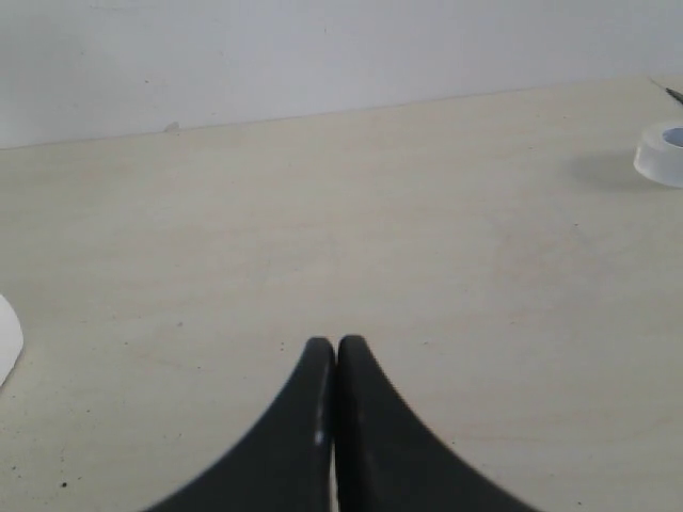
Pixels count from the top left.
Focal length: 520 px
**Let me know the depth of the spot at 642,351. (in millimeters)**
314 millimeters

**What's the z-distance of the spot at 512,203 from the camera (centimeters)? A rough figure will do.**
45 centimeters

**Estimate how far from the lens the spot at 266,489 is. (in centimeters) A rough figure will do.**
6 centimeters

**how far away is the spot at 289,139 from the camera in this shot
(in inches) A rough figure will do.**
24 inches

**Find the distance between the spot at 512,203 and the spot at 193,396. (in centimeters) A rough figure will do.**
30 centimeters

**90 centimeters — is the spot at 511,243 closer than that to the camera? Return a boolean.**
true

